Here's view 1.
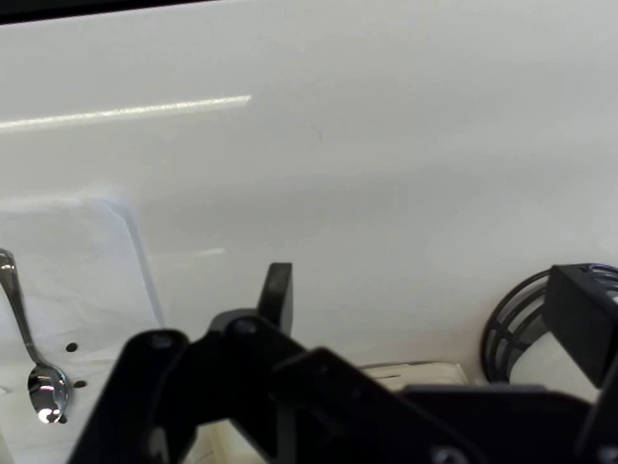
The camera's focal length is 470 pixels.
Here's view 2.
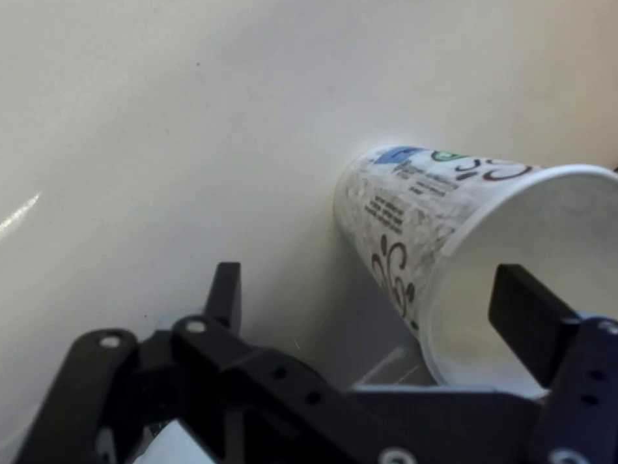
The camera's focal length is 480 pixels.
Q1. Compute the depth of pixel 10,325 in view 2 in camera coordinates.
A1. 22.5 cm

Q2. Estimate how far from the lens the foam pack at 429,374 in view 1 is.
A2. 42.6 cm

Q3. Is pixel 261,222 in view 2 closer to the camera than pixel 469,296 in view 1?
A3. yes

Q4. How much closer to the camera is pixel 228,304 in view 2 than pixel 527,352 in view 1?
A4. 27.2 cm

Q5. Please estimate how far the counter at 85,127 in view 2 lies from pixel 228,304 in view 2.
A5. 12.7 cm

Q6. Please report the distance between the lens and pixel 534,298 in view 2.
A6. 13.9 cm

